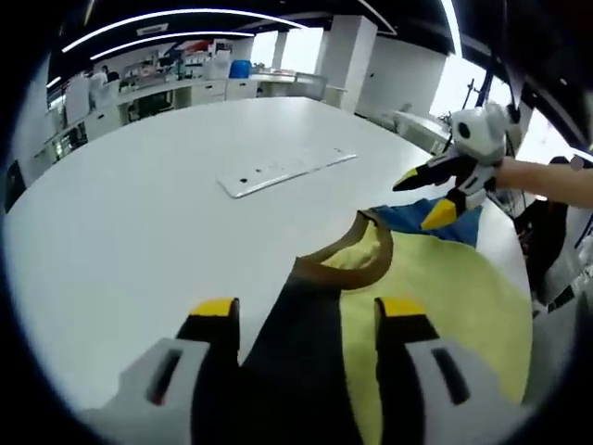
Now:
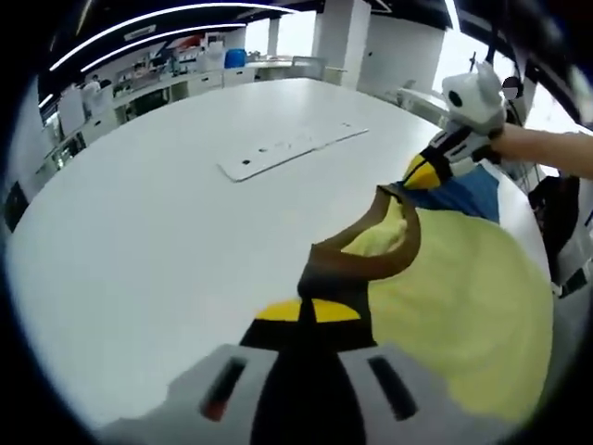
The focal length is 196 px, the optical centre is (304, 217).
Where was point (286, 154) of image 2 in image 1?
[280, 175]
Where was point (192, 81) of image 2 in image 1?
[196, 87]
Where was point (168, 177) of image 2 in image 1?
[171, 185]
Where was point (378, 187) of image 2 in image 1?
[358, 212]
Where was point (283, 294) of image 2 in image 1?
[269, 296]
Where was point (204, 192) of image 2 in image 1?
[205, 203]
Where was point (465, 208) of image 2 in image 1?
[441, 232]
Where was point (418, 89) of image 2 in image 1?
[414, 113]
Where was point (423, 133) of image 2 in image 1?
[414, 159]
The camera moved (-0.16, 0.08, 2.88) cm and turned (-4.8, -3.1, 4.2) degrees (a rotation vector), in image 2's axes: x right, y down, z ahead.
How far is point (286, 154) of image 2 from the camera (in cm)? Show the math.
In image 1: (280, 175)
Lens distortion: small
Without the rotation = (280, 175) rotated by (4.8, 3.1, -4.2) degrees = (287, 159)
Shift in y = 159 - 154 = 5 px, too small to triangulate
Depth by eye ~ 25.5 cm
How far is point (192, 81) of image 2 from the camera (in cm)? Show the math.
In image 1: (196, 87)
Lens distortion: too large to triangulate
Depth by eye ~ 134.3 cm
